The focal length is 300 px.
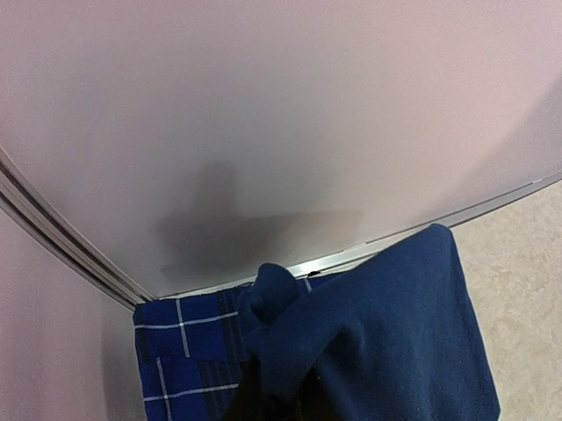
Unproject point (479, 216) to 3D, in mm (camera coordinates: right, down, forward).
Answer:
(402, 21, 509)

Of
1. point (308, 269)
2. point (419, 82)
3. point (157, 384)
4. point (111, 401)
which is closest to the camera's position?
point (157, 384)

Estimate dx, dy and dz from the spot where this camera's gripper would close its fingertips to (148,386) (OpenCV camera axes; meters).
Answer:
(-0.109, 0.099, 0.110)

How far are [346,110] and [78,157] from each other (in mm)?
266

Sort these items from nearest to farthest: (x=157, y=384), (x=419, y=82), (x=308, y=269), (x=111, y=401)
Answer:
(x=157, y=384), (x=419, y=82), (x=111, y=401), (x=308, y=269)

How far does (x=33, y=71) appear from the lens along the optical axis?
164 millimetres

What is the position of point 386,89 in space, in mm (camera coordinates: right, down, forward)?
(108, -116, 272)

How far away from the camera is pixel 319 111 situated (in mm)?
277

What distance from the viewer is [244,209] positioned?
36.2 centimetres

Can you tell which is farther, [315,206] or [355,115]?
[315,206]

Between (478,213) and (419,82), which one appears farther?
(478,213)

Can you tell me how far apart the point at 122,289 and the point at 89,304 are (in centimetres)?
6.6

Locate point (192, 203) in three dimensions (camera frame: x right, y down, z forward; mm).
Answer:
(-98, -3, 330)

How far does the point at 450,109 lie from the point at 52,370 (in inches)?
21.13

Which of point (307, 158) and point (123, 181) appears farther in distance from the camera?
point (307, 158)

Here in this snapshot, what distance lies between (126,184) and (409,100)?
312 millimetres

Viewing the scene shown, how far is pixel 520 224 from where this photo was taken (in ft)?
1.576

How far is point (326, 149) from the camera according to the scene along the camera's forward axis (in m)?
0.317

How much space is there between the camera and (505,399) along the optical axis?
304 mm

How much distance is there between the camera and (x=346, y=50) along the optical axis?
0.229 metres

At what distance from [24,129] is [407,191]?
0.484 metres

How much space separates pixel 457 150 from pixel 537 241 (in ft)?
1.061

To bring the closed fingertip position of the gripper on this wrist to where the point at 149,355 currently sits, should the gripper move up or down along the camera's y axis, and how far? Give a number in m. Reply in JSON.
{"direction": "down", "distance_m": 0.077}

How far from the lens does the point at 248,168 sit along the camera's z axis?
12.30 inches

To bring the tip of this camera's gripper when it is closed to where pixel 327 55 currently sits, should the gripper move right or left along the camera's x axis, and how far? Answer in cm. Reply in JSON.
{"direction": "right", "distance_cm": 4.1}

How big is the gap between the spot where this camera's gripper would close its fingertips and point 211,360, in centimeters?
16.4

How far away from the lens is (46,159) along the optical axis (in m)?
0.227
